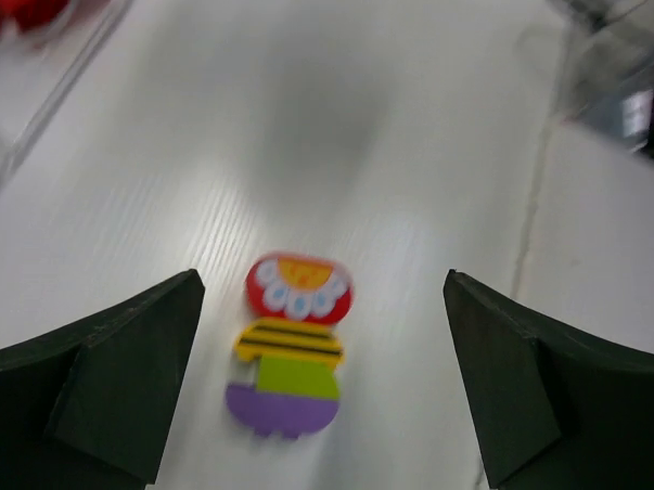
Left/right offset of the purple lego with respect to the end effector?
Left: 3.0cm
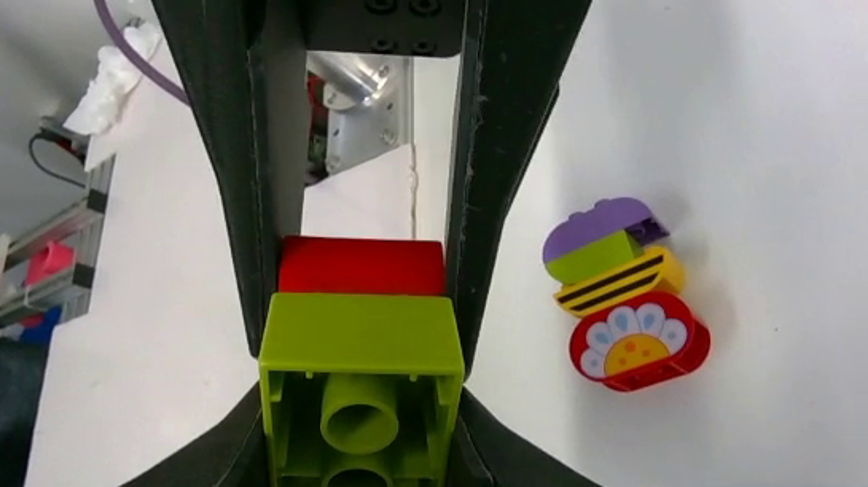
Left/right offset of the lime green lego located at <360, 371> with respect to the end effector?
Right: 0.1cm
